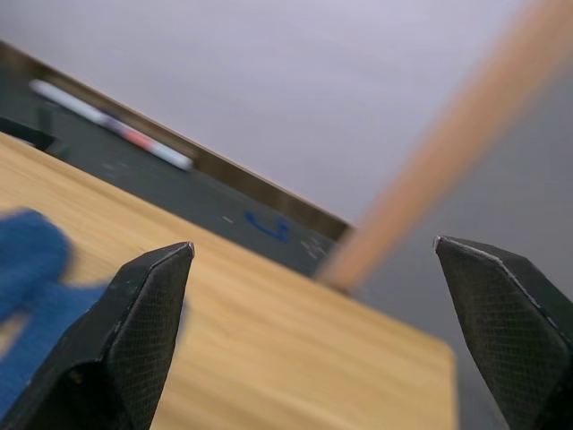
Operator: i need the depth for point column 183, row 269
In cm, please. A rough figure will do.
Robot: 10cm
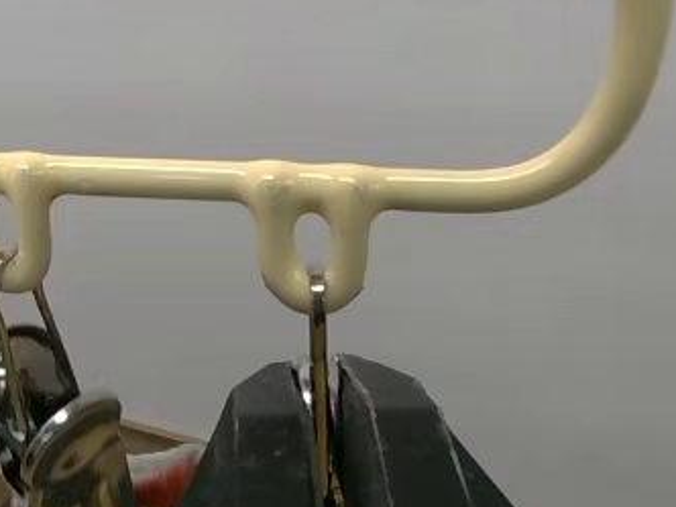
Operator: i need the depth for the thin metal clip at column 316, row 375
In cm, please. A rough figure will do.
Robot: 10cm
